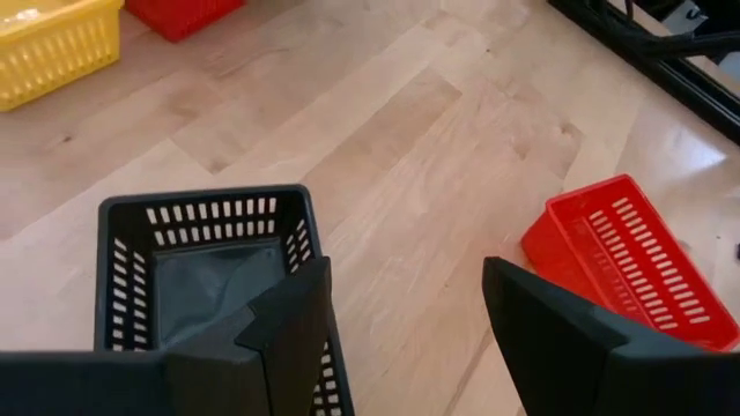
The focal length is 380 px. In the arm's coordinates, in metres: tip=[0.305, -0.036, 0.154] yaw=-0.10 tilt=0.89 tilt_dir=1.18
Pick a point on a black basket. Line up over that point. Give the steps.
Black basket: at (208, 272)
Going straight down, the gripper lands at: (308, 350)
Error right in the image ~ -0.069 m
Error up in the image ~ 0.045 m
Image right, in the arm's axes = (cos(yaw), sin(yaw)) = (cos(-0.10), sin(-0.10)) = (0.995, -0.100)
Image up, in the arm's axes = (-sin(yaw), cos(yaw)) = (0.100, 0.995)
Move = error right * image right + error up * image up = -0.069 * (0.995, -0.100) + 0.045 * (0.100, 0.995) = (-0.064, 0.052) m
Target = tip + move = (0.305, -0.036) + (-0.064, 0.052) = (0.241, 0.016) m
Length of the move = sqrt((-0.064)**2 + 0.052**2) = 0.082 m
Lined up before the move (within 0.02 m)? 0.082 >= 0.02, so no
